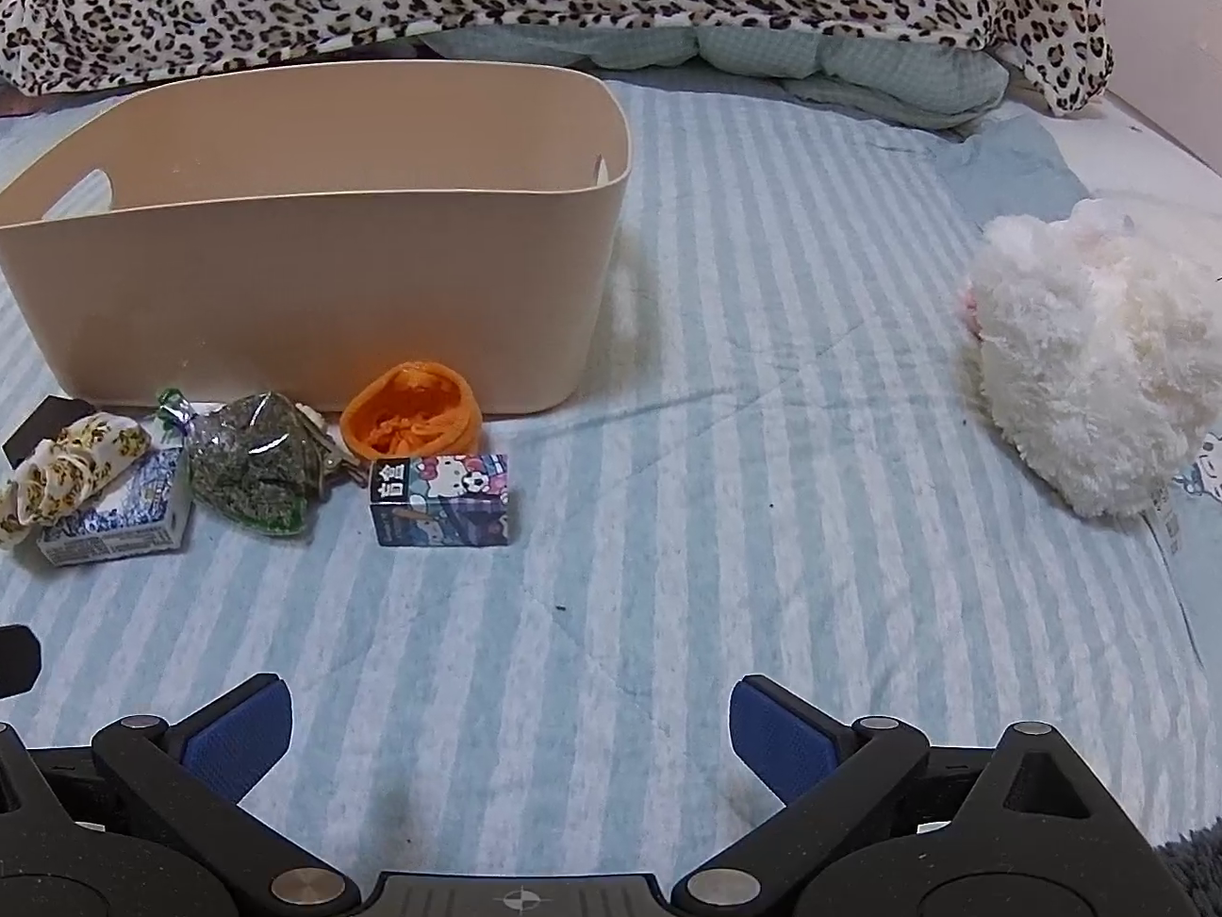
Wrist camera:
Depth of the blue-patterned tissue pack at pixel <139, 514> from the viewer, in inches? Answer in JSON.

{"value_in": 9.6}

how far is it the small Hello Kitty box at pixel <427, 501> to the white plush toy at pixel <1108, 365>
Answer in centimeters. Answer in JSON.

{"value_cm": 31.3}

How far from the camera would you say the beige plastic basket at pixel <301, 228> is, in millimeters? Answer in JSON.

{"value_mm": 225}

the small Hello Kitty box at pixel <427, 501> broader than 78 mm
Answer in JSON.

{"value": false}

